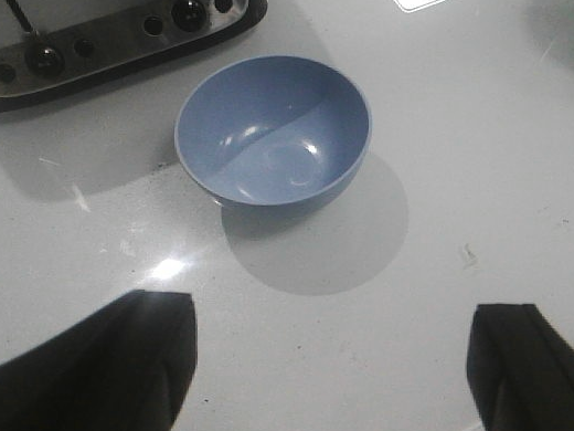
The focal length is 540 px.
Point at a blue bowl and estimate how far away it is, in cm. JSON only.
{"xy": [274, 129], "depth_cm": 43.3}
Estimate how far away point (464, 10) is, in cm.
51.3
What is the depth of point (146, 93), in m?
0.466
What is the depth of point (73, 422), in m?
0.075
